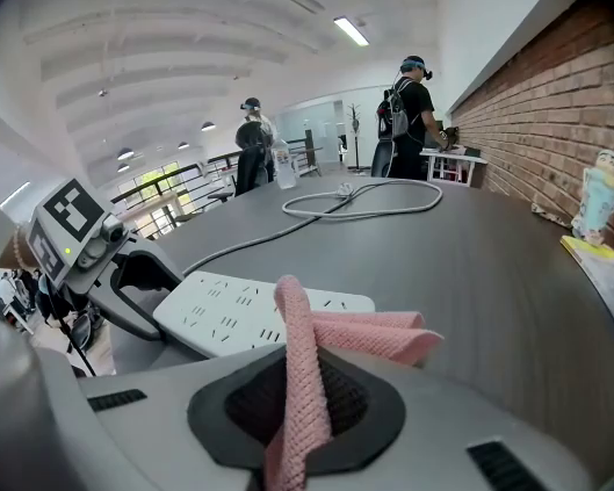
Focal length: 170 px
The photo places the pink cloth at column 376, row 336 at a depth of 10 cm.
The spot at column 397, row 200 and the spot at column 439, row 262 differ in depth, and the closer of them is the spot at column 439, row 262.
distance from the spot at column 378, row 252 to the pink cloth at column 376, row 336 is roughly 16 cm
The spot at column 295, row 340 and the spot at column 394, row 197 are 44 cm apart.
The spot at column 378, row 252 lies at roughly 24 cm from the camera.
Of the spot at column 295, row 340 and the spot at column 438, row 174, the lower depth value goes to the spot at column 295, row 340.
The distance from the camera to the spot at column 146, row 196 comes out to 230 cm.
